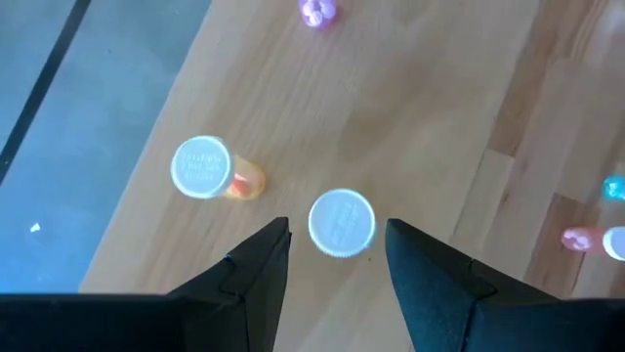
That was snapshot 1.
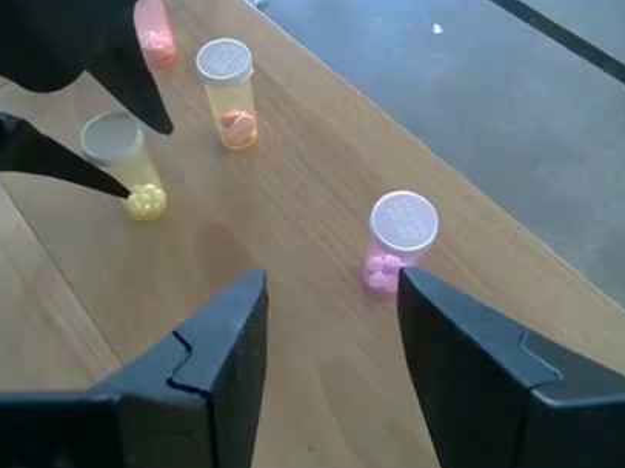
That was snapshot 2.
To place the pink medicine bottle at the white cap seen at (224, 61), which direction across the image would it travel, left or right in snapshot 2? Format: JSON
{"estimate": "left"}
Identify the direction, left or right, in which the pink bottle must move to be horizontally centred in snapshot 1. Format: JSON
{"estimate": "left"}
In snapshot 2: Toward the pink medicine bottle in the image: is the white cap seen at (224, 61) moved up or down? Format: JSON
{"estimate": "down"}
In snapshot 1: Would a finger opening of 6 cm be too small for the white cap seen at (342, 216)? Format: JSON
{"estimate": false}
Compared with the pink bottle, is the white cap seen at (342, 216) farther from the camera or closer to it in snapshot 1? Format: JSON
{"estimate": "closer"}
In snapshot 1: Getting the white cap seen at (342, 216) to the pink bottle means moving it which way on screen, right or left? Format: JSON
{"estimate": "right"}
